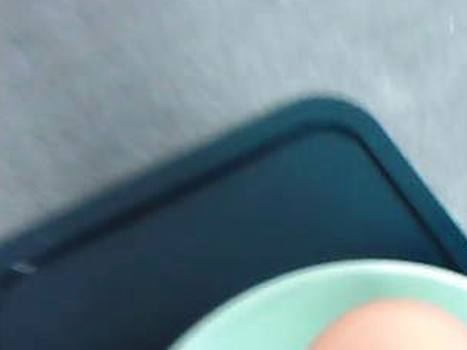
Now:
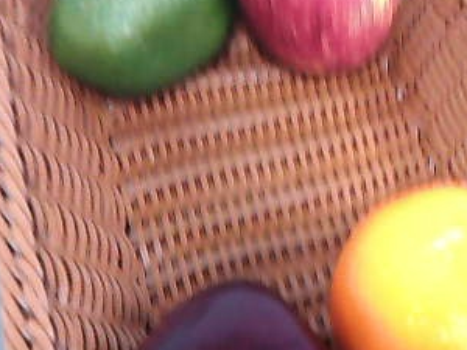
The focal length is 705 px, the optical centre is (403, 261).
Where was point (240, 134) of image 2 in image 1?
out of view
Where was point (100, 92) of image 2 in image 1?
out of view
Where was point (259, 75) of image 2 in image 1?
out of view
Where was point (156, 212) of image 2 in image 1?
out of view
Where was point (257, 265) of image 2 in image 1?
out of view
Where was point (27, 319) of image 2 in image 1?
out of view
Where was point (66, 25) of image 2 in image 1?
out of view
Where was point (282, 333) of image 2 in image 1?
out of view
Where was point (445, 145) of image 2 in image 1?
out of view
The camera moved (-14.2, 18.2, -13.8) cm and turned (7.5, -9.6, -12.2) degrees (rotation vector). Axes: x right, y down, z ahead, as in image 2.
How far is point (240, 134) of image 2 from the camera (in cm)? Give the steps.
Match in image 1: out of view, so can't triangulate
Depth by eye ≈ 31.3 cm
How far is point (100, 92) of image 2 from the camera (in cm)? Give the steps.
Match in image 1: out of view, so can't triangulate
Depth by eye ≈ 30.2 cm
